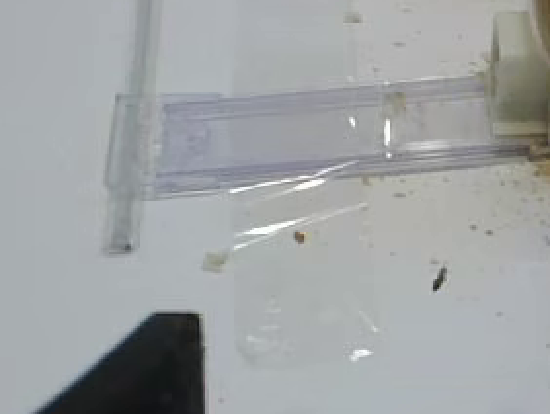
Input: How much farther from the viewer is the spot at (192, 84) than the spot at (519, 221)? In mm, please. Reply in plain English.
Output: By about 49 mm.
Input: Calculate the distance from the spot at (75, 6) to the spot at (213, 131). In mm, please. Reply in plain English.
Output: Around 86 mm, point to point.
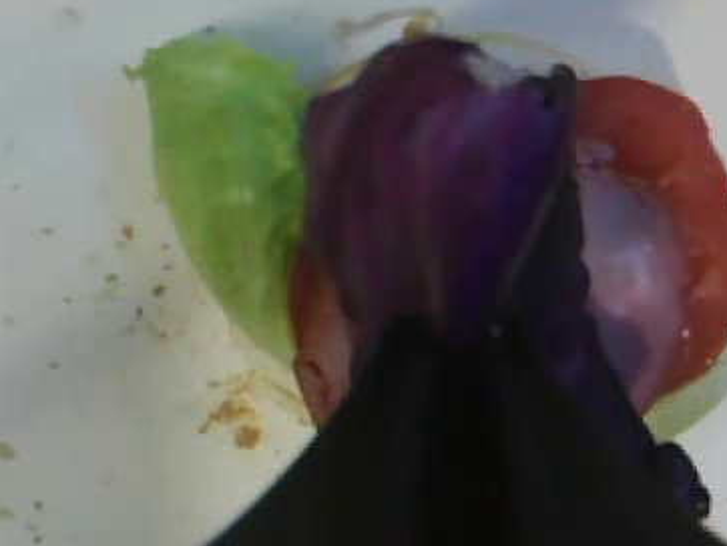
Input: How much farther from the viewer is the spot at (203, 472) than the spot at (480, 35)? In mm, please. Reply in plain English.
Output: By about 37 mm.
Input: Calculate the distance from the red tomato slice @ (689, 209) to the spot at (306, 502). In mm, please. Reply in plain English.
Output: Around 103 mm, point to point.
